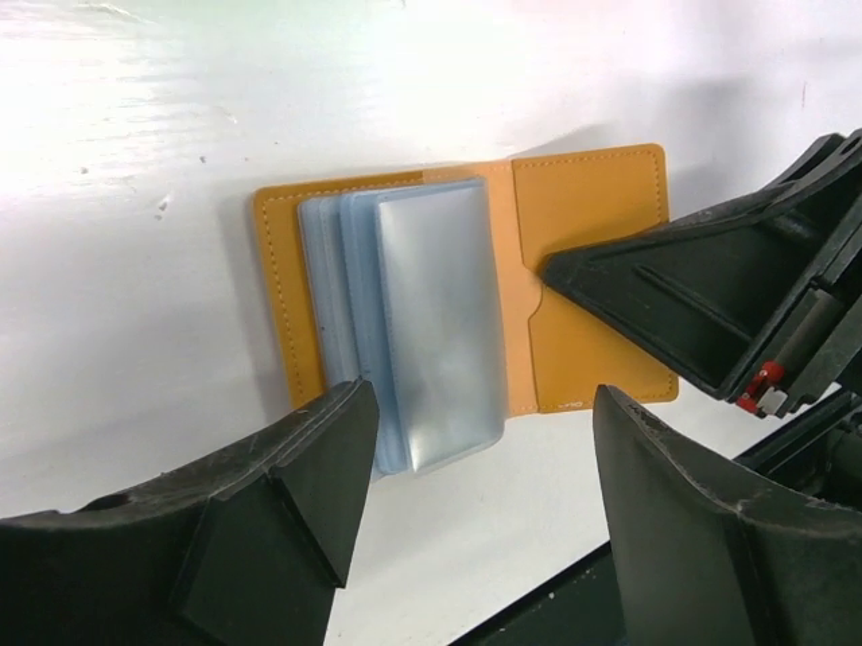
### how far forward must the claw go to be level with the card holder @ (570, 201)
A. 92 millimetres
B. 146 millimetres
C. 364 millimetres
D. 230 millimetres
A. 92 millimetres

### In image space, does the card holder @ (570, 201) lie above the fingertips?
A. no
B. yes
B. yes

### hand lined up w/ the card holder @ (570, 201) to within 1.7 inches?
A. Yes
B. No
A. Yes

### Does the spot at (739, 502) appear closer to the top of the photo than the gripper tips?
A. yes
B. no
B. no

